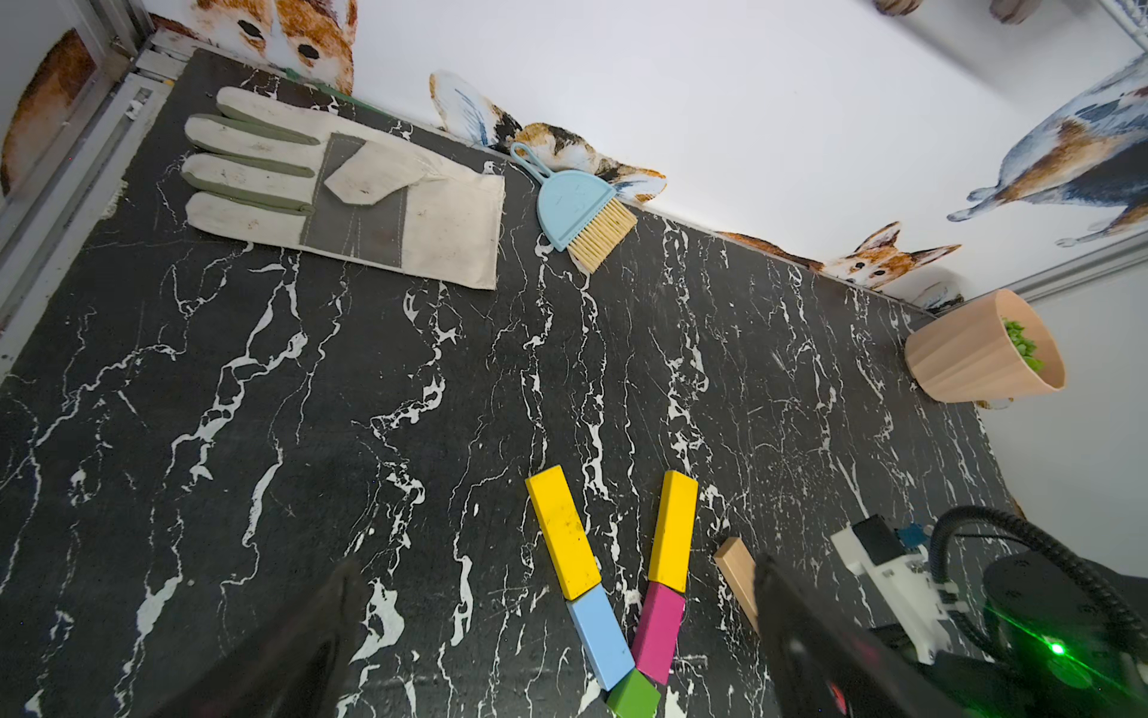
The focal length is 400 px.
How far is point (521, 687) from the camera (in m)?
0.281
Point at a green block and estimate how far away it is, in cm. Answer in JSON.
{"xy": [635, 696], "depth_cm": 29.1}
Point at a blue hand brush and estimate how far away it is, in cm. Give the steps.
Pixel: (583, 218)
Endpoints: (510, 151), (616, 246)
Apparent span = √((616 − 510)² + (246 − 151)²) = 142 px
Physical span ≈ 15.3 cm
Depth = focal length × physical span / apparent span = 400 × 15.3 / 142 = 43.1 cm
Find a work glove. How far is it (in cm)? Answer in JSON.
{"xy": [313, 183], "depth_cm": 34.0}
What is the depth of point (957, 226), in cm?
55.0
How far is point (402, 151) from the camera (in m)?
0.380
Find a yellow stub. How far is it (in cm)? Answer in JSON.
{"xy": [552, 499], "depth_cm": 31.9}
